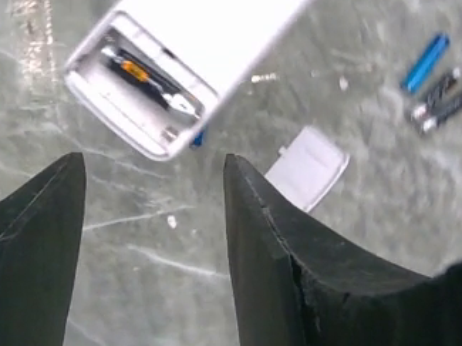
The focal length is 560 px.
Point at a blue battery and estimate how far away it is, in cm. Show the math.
Pixel: (418, 76)
Endpoints: (406, 91), (446, 34)
Size in the image = √((446 − 406)² + (91 − 34)²) = 70 px
Real size ≈ 4.5 cm
Depth = focal length × real size ÷ size in the image = 560 × 4.5 ÷ 70 = 36.0 cm
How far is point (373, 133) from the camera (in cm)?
36.4
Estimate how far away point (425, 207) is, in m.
0.362
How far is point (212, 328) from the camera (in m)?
0.358
